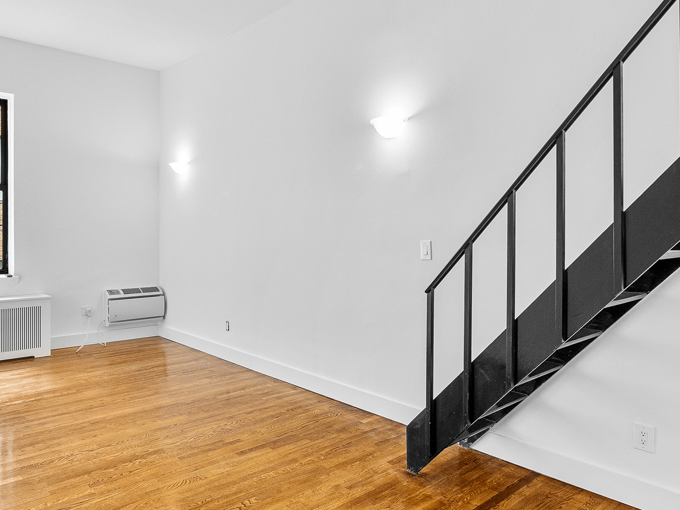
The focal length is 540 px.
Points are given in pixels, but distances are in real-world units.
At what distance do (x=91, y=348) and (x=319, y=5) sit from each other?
12.9 ft

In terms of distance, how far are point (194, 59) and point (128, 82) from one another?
36.0 inches

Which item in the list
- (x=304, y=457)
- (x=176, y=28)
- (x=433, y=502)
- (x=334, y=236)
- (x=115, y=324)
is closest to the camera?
(x=433, y=502)

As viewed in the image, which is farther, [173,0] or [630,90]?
[173,0]

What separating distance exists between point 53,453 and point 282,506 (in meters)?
1.41

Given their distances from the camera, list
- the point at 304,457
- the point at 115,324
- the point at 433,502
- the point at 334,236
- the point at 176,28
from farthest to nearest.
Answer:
the point at 115,324 > the point at 176,28 > the point at 334,236 > the point at 304,457 > the point at 433,502

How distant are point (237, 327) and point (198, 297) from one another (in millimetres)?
767

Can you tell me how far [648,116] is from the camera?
2436 mm

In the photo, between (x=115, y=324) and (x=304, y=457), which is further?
(x=115, y=324)

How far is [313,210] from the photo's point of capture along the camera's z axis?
4132 millimetres

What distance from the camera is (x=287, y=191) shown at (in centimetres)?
435

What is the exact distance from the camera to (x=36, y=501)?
2.42 m

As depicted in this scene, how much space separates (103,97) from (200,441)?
411 cm

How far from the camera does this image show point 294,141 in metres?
4.27

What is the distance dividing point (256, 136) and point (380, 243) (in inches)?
67.2

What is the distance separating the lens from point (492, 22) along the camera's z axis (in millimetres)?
2980

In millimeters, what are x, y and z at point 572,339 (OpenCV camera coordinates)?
(939, 344, 2239)

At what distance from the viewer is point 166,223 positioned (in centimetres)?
601

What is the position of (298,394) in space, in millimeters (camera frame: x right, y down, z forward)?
(-320, 1053, 4099)

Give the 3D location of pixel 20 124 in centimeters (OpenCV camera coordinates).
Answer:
(-308, -125, 509)

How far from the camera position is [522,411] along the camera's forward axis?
9.49 feet

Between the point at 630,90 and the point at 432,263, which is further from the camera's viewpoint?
the point at 432,263

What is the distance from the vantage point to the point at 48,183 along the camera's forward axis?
5.29 metres
